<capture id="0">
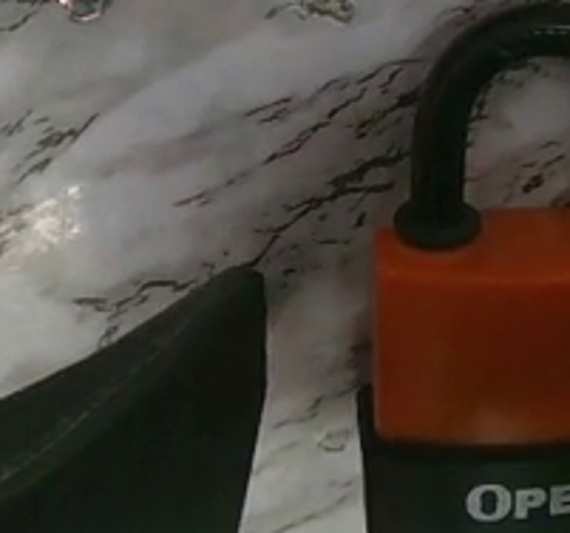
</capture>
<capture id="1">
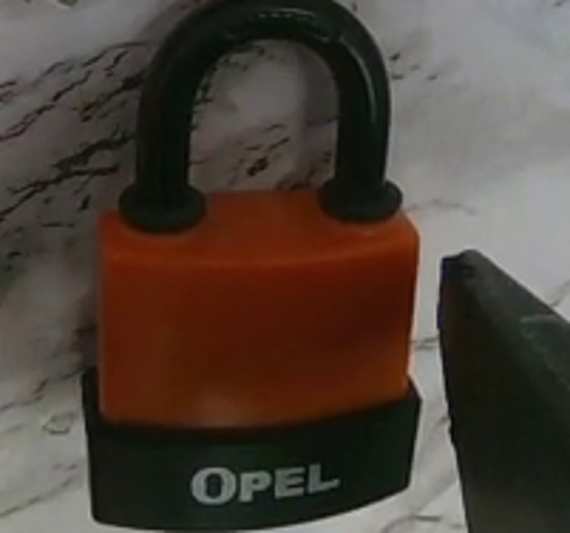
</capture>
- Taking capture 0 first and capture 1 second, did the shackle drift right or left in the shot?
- Left.
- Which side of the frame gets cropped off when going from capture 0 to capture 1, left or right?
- Left.
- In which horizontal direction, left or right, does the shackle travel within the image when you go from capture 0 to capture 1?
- Left.
